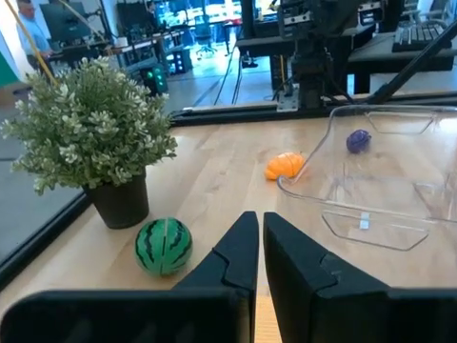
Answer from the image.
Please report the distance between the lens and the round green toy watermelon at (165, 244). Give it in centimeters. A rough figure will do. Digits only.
31
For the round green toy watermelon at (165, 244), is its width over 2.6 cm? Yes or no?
yes
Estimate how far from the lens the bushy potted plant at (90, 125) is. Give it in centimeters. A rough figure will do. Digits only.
34
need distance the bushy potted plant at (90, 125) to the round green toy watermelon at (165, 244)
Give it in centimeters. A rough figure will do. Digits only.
16
